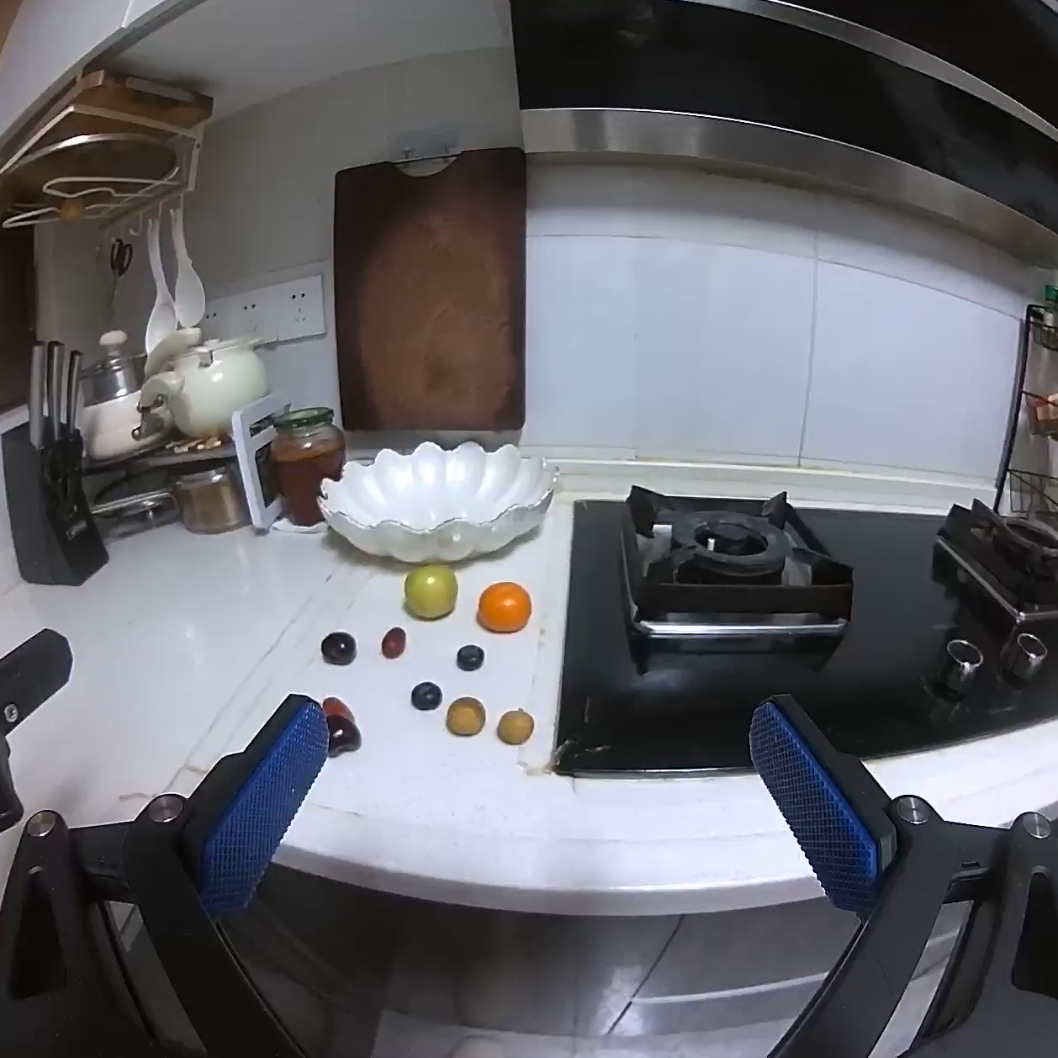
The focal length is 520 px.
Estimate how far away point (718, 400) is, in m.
0.674
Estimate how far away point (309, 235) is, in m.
0.605
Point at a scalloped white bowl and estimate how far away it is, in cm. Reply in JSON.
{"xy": [426, 505], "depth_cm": 67.8}
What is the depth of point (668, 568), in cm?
42.3
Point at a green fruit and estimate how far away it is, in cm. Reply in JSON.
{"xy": [431, 589], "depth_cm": 43.9}
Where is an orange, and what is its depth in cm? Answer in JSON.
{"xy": [505, 604], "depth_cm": 42.8}
